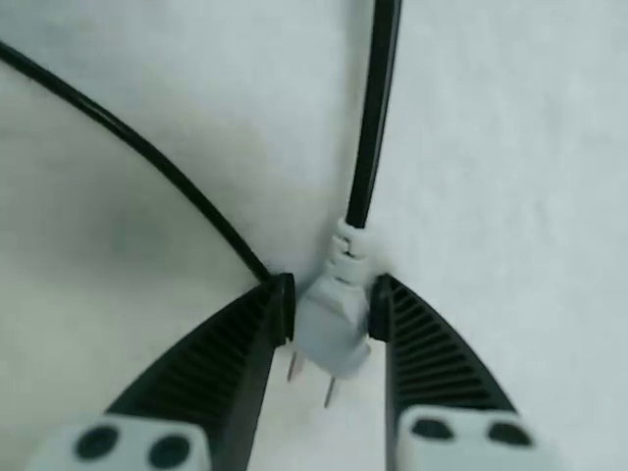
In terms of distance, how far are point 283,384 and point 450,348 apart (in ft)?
0.240

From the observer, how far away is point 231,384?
3.62 inches

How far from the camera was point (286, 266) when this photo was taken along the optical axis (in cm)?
13.1

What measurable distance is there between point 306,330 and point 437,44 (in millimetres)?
87

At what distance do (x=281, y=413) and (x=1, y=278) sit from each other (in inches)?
3.94

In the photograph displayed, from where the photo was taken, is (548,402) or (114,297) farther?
(548,402)

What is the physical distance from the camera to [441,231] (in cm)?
12.7

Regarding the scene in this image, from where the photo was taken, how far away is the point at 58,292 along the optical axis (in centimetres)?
13.2

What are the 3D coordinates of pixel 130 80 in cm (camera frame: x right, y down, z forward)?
(-4.4, -3.6, 10.2)

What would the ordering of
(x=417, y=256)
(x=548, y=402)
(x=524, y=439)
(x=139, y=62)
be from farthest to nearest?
(x=548, y=402) > (x=417, y=256) > (x=139, y=62) > (x=524, y=439)

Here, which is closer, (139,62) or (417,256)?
(139,62)

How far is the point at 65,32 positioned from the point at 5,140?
0.032m

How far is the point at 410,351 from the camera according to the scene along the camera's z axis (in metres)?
0.101

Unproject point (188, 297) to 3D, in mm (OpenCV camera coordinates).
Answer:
(-40, 18, 132)

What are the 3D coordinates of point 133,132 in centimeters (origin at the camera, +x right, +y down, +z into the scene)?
(-4.6, -2.5, 10.6)

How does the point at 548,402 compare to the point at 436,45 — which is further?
the point at 548,402

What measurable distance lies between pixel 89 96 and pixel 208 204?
0.037 meters

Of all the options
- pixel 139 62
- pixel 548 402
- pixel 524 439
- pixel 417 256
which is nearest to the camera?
pixel 524 439

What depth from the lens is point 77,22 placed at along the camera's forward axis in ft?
0.314

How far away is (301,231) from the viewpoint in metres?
0.124

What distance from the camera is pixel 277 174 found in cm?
11.4

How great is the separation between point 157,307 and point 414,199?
0.082 meters

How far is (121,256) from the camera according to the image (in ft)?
0.409
